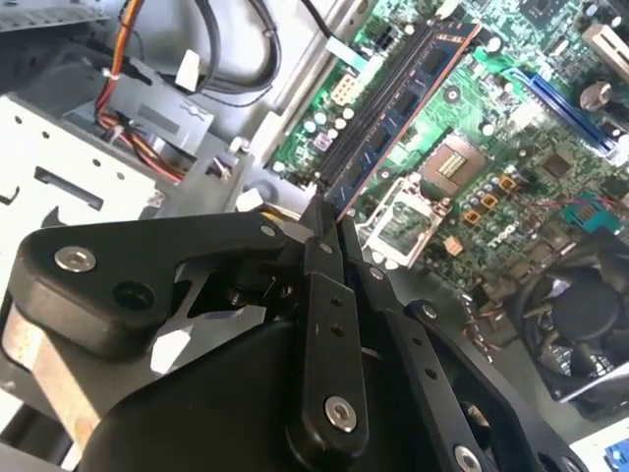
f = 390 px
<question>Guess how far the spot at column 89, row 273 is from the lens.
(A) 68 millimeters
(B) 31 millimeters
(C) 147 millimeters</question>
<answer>A</answer>
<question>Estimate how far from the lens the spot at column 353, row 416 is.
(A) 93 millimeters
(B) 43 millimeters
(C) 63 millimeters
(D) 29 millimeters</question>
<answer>C</answer>
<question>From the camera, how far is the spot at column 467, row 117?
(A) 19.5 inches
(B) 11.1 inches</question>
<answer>B</answer>
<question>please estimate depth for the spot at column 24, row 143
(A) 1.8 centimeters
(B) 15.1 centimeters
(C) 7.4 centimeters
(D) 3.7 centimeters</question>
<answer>B</answer>
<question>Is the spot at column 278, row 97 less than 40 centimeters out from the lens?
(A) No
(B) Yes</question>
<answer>B</answer>
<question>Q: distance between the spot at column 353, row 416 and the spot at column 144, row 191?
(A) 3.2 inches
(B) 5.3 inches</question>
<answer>B</answer>
